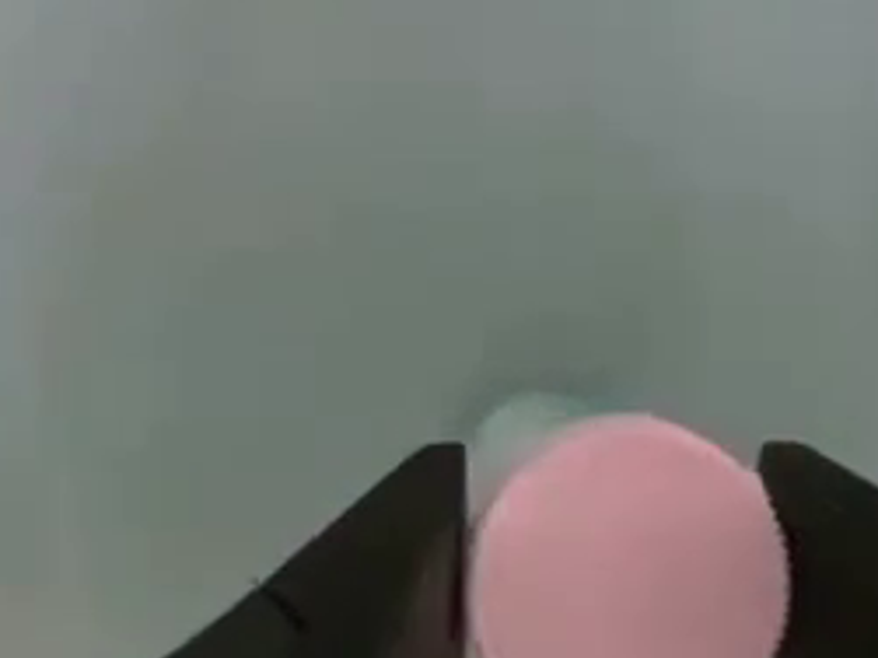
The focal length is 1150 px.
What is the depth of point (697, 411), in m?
0.16
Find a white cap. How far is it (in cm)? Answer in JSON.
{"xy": [624, 579], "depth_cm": 8.8}
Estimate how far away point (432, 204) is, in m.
0.15
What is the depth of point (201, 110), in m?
0.14
